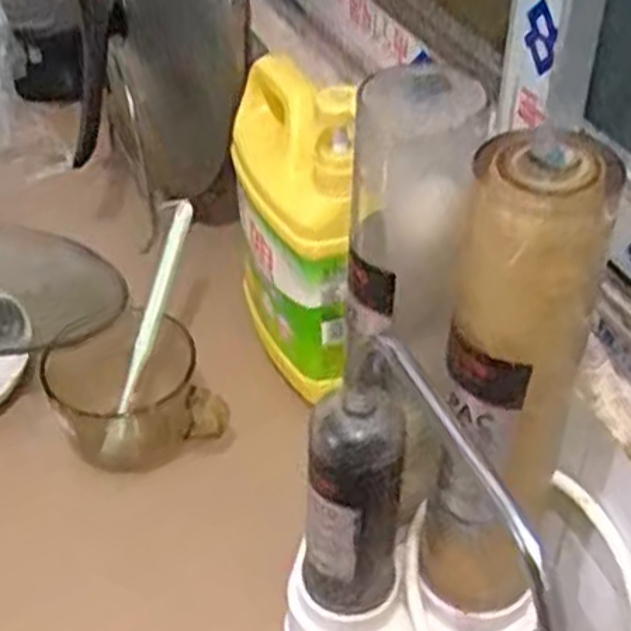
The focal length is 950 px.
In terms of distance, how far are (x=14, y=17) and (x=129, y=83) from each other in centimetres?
23.4

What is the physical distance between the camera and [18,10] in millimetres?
983

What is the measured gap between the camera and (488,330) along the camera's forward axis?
394mm

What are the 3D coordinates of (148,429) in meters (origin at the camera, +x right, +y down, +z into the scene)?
(-0.116, 0.079, 0.649)

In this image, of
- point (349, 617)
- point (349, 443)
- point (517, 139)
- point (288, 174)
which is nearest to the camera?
point (517, 139)

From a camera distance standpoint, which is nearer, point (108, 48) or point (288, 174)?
point (288, 174)

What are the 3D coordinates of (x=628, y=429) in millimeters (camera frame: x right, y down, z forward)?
(150, 55, 463)

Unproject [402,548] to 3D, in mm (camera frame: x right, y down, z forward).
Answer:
(49, 131, 530)

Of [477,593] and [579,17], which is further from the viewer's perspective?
[477,593]

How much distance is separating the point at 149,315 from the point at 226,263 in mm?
190

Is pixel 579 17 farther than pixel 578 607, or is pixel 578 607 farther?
pixel 578 607

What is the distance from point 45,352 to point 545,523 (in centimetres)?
35.9

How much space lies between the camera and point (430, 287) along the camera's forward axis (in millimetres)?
466

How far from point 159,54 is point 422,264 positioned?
0.464 m

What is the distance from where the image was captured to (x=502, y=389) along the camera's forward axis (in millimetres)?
404

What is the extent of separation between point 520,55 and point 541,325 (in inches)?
6.76

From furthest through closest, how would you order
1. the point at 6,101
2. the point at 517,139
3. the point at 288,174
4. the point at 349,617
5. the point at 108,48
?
the point at 6,101
the point at 108,48
the point at 288,174
the point at 349,617
the point at 517,139

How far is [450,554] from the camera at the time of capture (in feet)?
1.717

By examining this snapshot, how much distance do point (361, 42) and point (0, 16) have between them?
1.575ft

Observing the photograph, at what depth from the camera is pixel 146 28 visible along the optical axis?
0.804 meters

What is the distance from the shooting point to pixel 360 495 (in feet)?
1.499

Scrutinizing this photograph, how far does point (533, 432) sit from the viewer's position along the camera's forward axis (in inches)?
16.78

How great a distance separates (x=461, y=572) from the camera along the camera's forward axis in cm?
52.7
